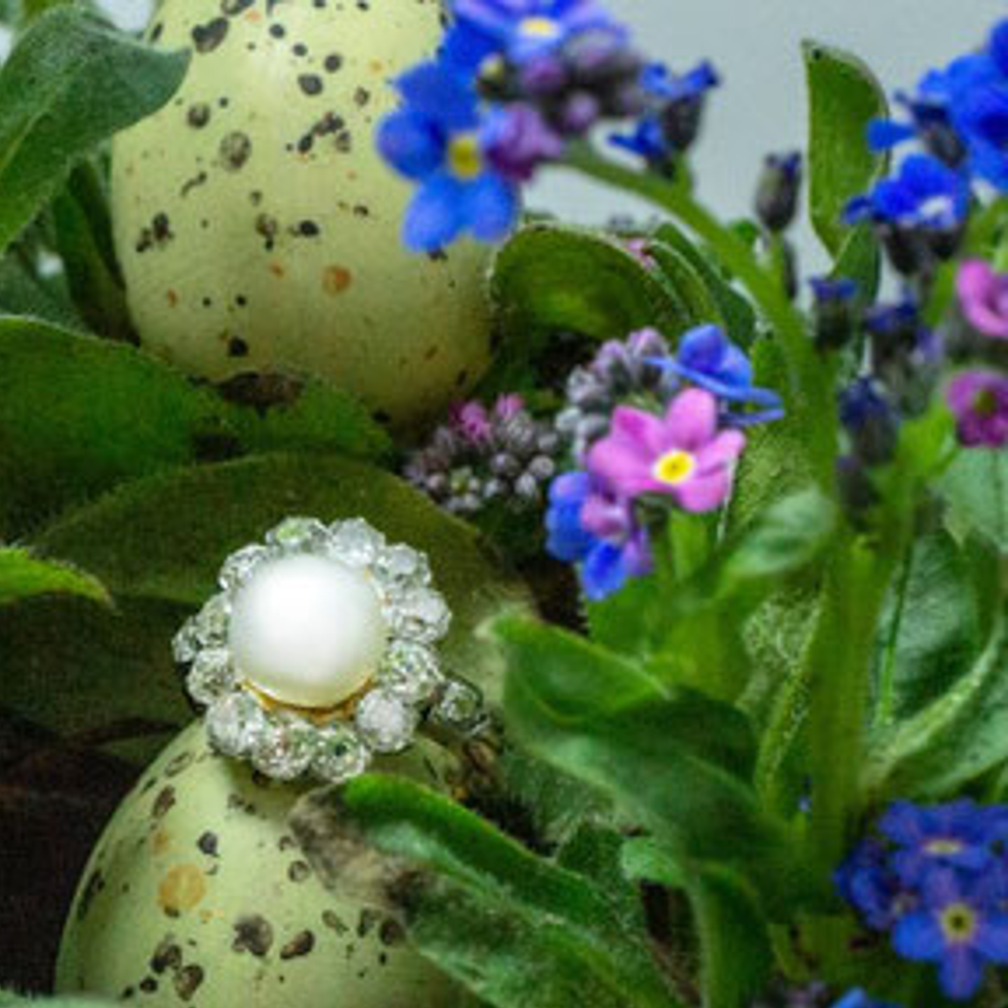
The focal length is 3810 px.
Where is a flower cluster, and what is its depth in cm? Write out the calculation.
Position in the image: (649, 446)
Edges: (575, 565), (722, 334)
Apparent size = √((722 − 575)² + (565 − 334)²) = 274 px
Physical size ≈ 1.4 cm
Distance = focal length × physical size ÷ apparent size = 3810 × 1.4 ÷ 274 = 19.5 cm
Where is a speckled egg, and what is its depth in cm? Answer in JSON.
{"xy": [246, 943], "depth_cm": 23.1}
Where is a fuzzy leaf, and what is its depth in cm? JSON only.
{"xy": [54, 425], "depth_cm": 25.5}
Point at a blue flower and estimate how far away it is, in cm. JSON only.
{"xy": [446, 159], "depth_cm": 19.2}
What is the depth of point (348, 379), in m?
0.260
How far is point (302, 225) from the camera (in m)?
0.253
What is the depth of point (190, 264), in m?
0.257
